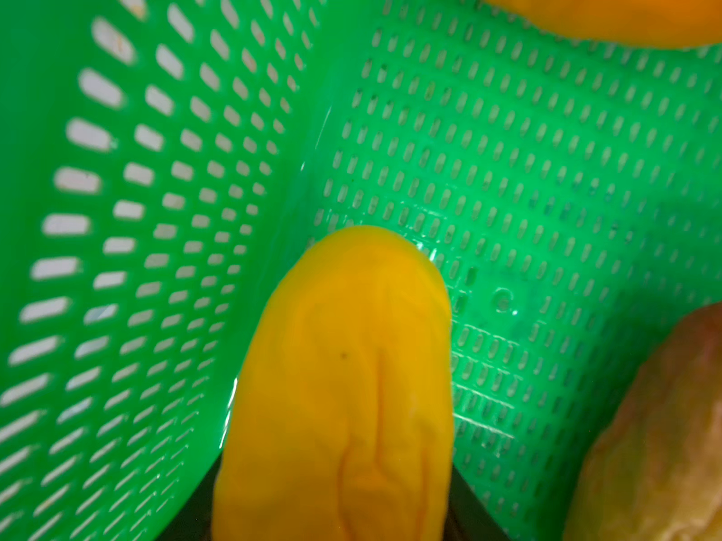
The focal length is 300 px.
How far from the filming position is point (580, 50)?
0.126m

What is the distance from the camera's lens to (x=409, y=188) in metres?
0.128

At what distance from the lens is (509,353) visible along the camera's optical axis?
13.9 cm

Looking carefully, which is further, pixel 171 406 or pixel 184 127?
pixel 171 406

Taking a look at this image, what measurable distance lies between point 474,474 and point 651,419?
0.068 meters

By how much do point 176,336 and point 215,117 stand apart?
0.202ft

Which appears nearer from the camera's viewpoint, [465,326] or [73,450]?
[73,450]

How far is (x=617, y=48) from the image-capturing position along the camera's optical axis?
12.7 centimetres

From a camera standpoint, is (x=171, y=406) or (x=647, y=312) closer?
(x=171, y=406)

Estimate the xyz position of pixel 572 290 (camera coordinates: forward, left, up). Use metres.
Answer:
(0.137, -0.088, -0.008)

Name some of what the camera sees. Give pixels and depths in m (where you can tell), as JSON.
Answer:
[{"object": "small yellow mango", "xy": [347, 374]}, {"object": "green basket", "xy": [145, 235], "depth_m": 0.065}]

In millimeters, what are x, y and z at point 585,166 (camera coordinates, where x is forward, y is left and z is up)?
(132, -91, 40)

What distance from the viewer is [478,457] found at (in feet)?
0.469

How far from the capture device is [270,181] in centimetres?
10.8

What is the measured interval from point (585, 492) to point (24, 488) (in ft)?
0.578

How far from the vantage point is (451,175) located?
0.129 metres

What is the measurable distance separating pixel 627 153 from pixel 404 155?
0.293 feet

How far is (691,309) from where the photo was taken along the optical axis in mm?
139
